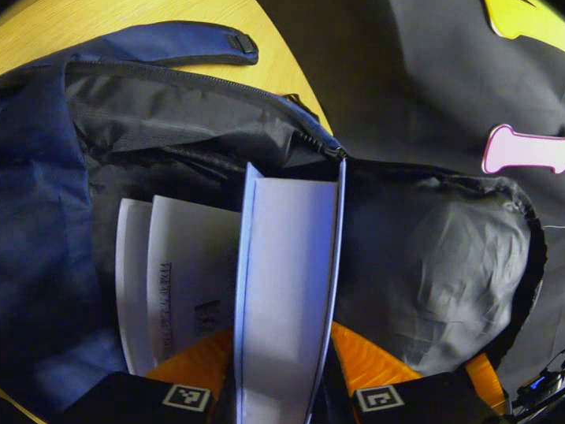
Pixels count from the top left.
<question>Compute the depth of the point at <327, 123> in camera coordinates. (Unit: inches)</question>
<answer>The camera is 21.9 in from the point at <327, 123>.</answer>
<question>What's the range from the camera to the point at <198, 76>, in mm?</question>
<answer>Roughly 111 mm from the viewpoint.</answer>
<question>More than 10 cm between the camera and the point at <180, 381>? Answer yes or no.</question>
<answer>No</answer>
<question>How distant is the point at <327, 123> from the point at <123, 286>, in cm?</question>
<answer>Estimated: 56.3 cm.</answer>
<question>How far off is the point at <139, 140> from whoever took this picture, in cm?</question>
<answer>About 11.6 cm from the camera.</answer>
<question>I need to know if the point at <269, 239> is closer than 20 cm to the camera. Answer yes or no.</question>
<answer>Yes</answer>
